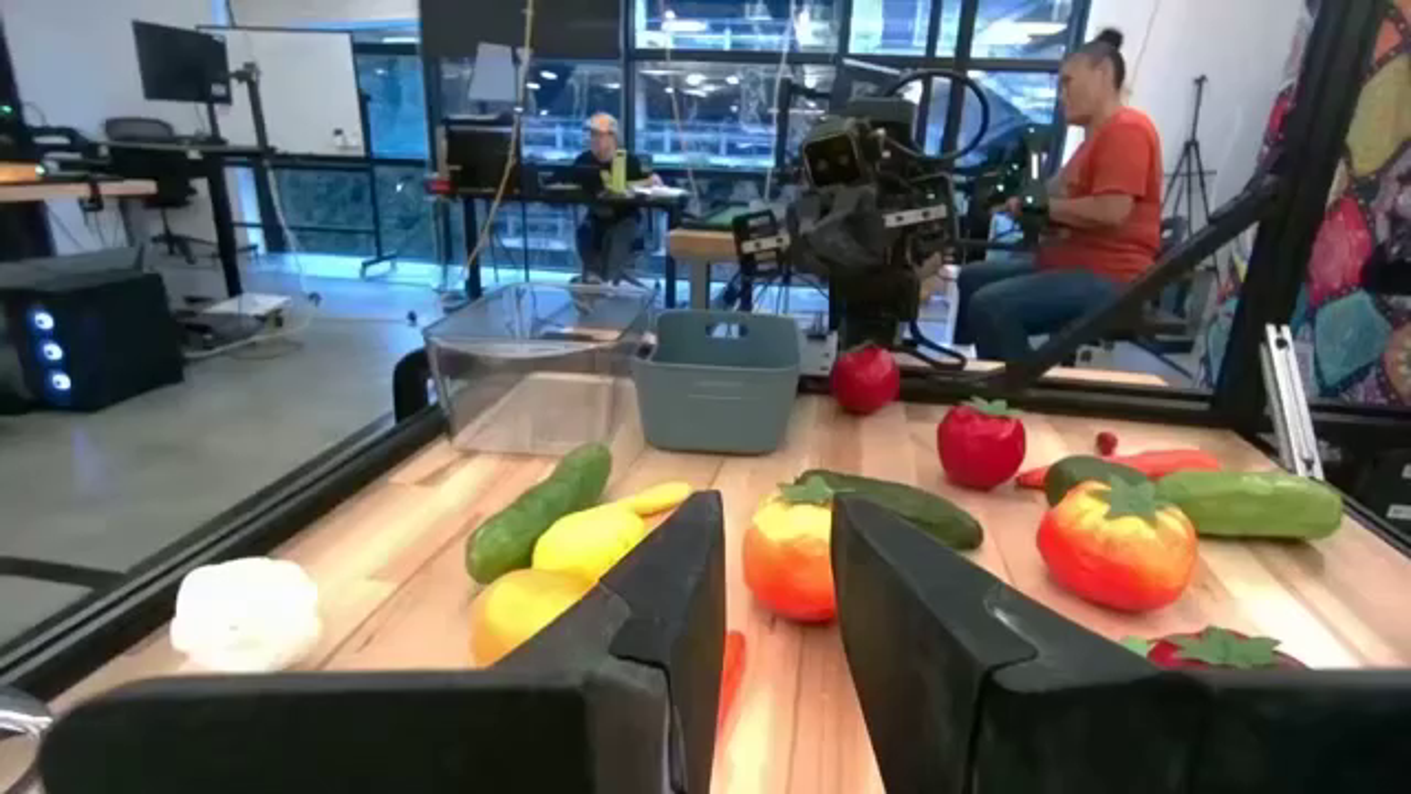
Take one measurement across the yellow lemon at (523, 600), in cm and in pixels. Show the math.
True span ≈ 4.9 cm
Endpoints: (470, 639), (561, 574)
Apparent span = √((561 - 470)² + (639 - 574)²) = 112 px
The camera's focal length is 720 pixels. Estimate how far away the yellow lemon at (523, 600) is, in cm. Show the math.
Distance = focal length · true span / apparent span = 720 · 4.9 / 112 = 31.5 cm
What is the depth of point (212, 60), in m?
3.380
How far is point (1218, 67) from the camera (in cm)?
416.9
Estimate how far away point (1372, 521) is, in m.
0.526
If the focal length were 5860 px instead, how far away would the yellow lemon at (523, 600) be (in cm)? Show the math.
Distance = focal length · true span / apparent span = 5860 · 4.9 / 112 = 256.4 cm
